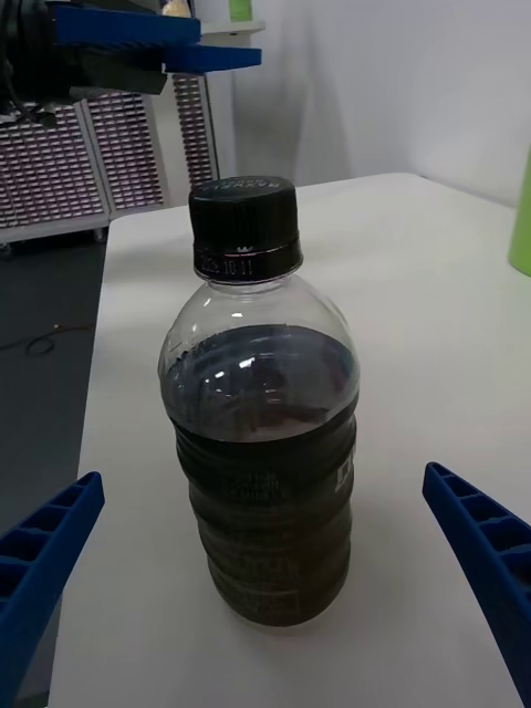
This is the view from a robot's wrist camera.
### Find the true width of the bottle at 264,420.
6.3 cm.

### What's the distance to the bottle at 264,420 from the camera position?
12.4 cm.

